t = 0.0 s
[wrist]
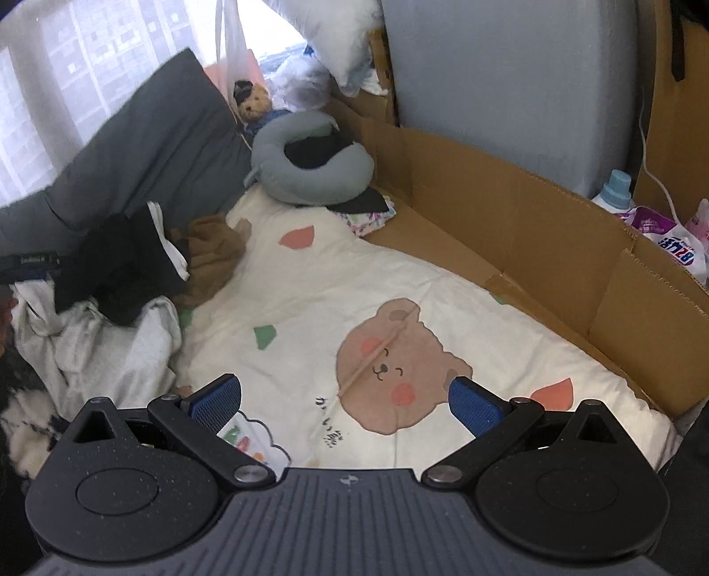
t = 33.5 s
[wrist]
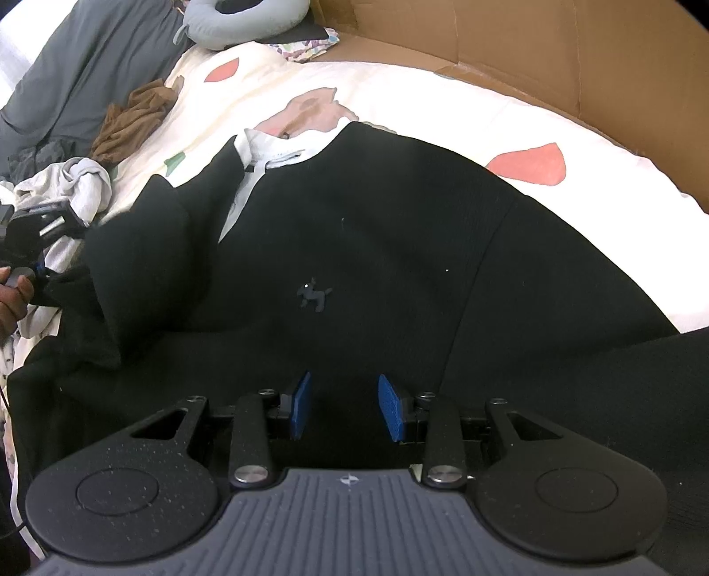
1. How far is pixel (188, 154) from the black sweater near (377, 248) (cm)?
36.8 cm
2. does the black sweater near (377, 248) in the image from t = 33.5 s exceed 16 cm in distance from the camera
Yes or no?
yes
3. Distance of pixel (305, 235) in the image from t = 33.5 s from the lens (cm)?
24.9 cm
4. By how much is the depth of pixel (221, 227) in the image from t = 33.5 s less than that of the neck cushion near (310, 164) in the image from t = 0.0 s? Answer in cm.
40.5 cm
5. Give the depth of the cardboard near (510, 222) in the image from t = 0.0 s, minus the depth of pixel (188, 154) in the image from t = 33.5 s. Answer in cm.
9.7 cm
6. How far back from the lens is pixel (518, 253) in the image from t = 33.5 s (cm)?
19.4 cm
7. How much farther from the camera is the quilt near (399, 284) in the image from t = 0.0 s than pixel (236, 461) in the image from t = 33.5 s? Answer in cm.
52.2 cm
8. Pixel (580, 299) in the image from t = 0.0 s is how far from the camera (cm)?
42.9 cm
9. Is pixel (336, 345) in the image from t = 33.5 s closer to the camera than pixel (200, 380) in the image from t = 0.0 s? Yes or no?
yes
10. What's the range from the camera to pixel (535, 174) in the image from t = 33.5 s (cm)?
22.0 cm
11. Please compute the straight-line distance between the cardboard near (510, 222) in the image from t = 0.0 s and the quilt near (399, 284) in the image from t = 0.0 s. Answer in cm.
22.7 cm
